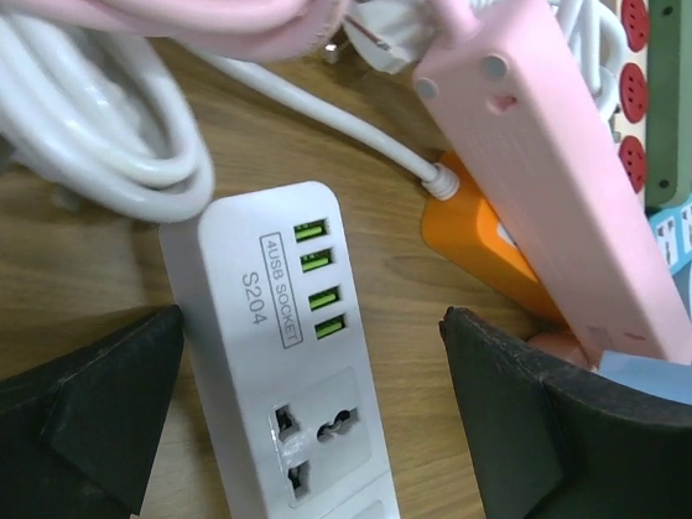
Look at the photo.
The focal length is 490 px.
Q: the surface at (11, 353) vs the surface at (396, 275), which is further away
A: the surface at (396, 275)
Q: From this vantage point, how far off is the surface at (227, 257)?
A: 12.9 cm
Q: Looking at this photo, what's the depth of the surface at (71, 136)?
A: 9.8 cm
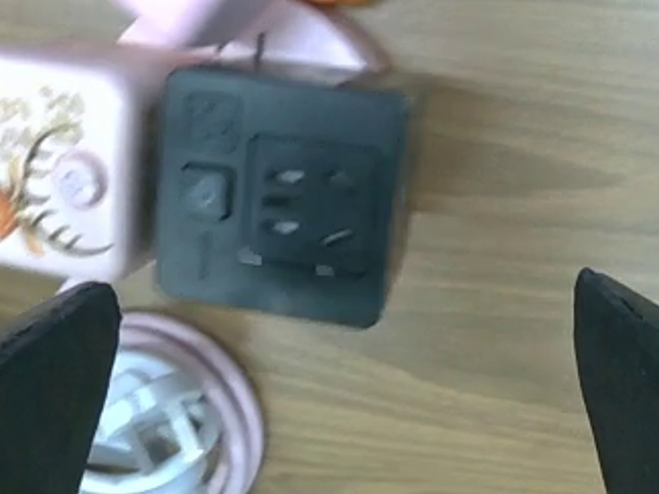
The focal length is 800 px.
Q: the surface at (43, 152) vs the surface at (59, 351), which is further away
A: the surface at (43, 152)
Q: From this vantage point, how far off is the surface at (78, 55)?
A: 20.4 cm
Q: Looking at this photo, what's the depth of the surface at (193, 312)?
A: 30.0 cm
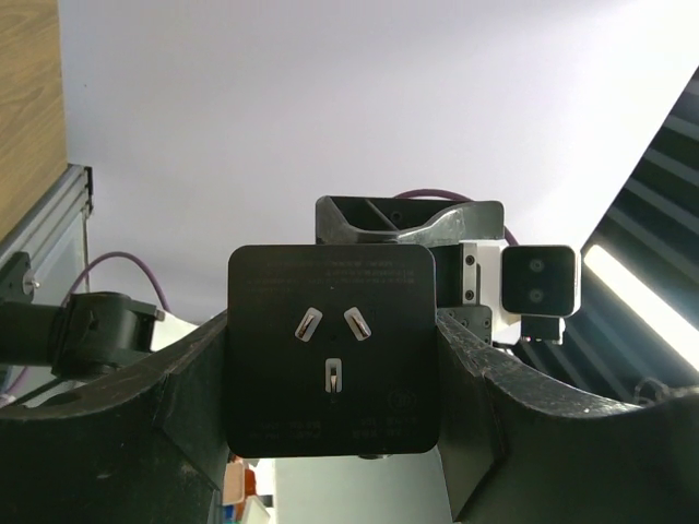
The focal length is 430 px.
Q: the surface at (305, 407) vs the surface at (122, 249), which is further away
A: the surface at (122, 249)
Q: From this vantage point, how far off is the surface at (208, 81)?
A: 61.0 cm
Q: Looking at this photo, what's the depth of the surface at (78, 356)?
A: 39.1 cm
